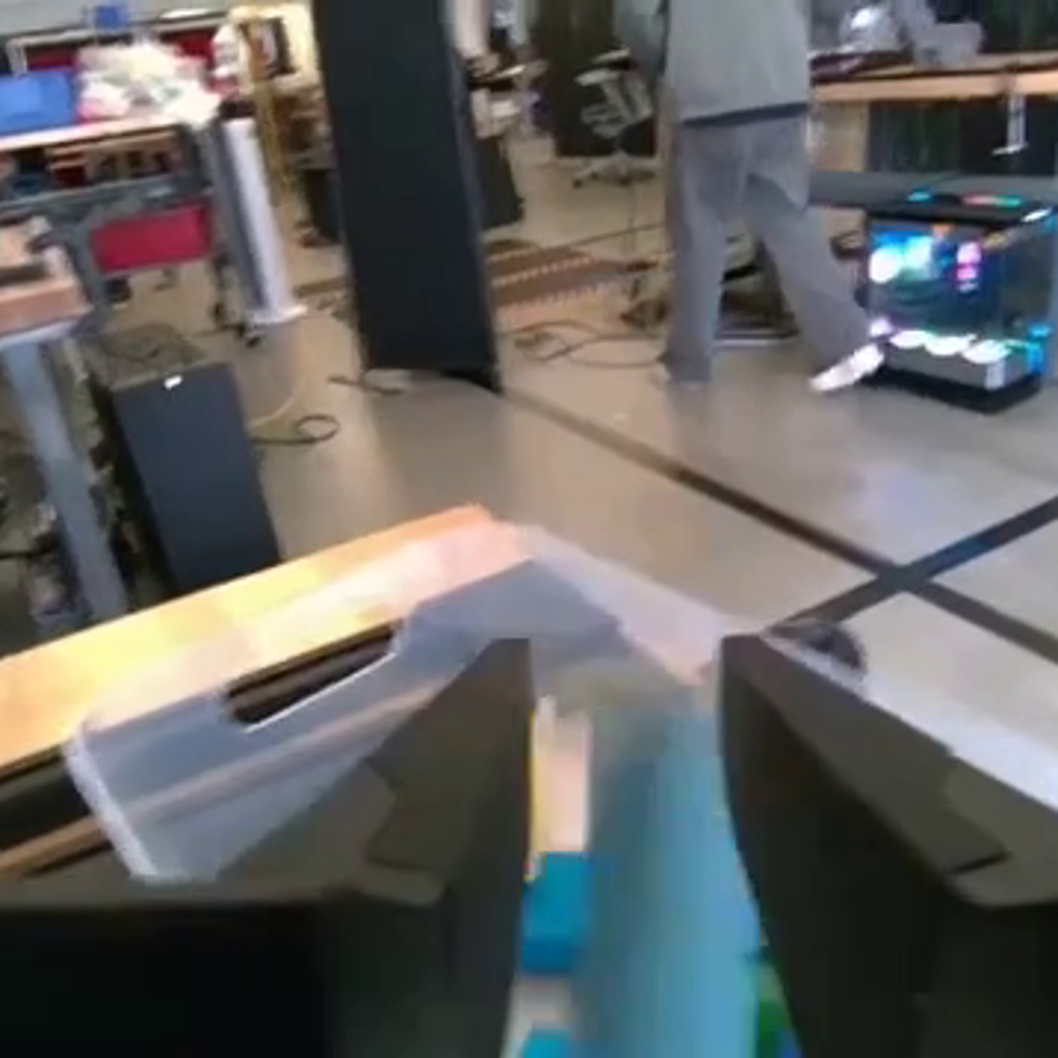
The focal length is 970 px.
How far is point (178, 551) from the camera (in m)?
1.975
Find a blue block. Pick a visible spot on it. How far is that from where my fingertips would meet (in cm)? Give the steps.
Where the fingertips would meet: pixel (612, 696), depth ≈ 10.9 cm
Blue block: pixel (560, 891), depth ≈ 24.1 cm
Forward = object depth - fingertip depth = 24.1 - 10.9 = 13.2 cm
Right of the fingertips ≈ 0.0 cm
Down from the fingertips ≈ 7.1 cm
Distance = √(forward² + right² + down²) = √(13.2² + 0.0² + 7.1²) = 15.0 cm
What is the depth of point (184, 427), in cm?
190.1
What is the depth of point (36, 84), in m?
3.376
